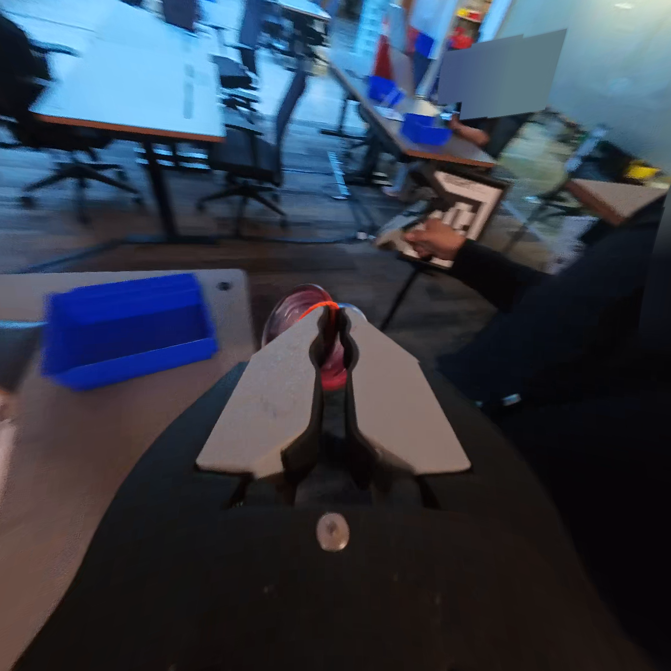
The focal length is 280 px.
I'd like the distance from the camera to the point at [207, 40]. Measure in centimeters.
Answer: The distance between the lens and the point at [207, 40] is 242.5 cm.
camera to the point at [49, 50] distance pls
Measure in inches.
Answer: The point at [49, 50] lies at roughly 63.3 in from the camera.
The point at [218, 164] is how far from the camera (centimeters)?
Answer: From where the picture was taken, the point at [218, 164] is about 180.4 cm away.
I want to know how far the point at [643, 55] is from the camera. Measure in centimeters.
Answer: The point at [643, 55] appears at a camera distance of 235.9 cm.
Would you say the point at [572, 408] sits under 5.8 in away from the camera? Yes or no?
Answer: No
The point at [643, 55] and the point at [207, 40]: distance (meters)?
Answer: A string stretched from the point at [643, 55] to the point at [207, 40] would measure 3.691 m.
